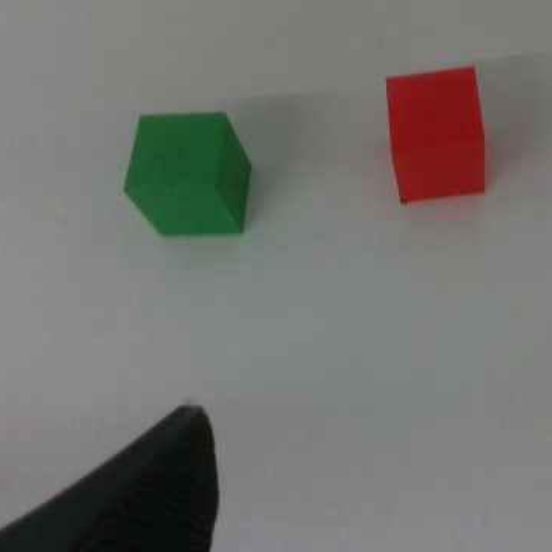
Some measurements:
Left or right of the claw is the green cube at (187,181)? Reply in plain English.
With respect to the fingers, the green cube at (187,181) is located on the left.
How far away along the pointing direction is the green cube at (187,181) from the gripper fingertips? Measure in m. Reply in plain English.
Looking down the gripper's axis, the fingertips are behind the green cube at (187,181) by 0.268 m.
